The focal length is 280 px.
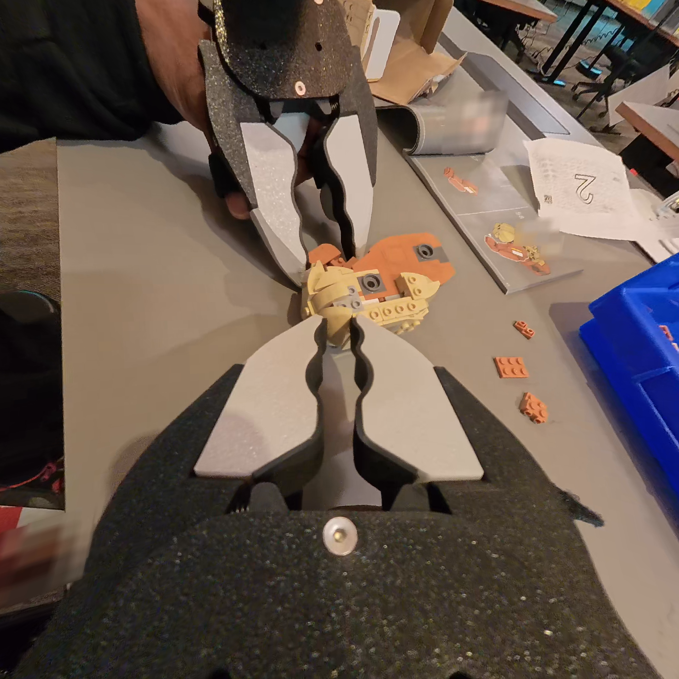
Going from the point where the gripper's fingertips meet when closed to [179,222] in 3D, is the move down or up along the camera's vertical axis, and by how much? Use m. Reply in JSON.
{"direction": "up", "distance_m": 0.073}

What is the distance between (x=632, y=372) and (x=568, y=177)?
0.963ft

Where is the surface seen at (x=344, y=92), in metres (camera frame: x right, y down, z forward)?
(0.003, -0.144, 0.166)

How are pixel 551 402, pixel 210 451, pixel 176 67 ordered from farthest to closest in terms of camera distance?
pixel 551 402 > pixel 176 67 > pixel 210 451

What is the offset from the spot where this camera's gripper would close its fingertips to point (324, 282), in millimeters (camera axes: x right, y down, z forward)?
(-8, -21, 11)

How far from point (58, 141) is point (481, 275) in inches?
13.63

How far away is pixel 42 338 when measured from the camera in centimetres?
23.3

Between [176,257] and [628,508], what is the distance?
1.116 ft

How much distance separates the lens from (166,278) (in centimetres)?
17.9

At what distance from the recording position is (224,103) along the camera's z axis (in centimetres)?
14.1

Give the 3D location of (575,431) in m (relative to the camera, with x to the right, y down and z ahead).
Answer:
(0.170, 0.066, 0.205)

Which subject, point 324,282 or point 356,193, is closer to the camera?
point 324,282

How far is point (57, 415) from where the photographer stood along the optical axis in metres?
0.198

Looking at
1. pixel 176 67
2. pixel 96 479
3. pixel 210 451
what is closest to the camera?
pixel 210 451

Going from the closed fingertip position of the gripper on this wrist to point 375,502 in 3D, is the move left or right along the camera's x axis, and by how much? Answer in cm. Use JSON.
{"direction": "right", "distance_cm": 1.9}

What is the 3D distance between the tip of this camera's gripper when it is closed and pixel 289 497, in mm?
91

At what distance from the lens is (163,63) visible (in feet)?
0.524

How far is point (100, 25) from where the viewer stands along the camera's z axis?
0.160m

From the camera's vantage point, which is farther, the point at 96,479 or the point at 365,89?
the point at 365,89

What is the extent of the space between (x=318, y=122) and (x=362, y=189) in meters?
0.051

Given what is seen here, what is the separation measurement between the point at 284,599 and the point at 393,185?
320 mm

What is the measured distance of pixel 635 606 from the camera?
6.29 inches

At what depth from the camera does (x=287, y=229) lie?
16.9 centimetres

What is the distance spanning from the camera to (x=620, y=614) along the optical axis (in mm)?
156

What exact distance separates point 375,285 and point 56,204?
60.58 inches

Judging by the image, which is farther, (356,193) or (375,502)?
(356,193)

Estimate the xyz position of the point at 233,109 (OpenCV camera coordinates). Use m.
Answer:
(-0.053, -0.116, 0.143)
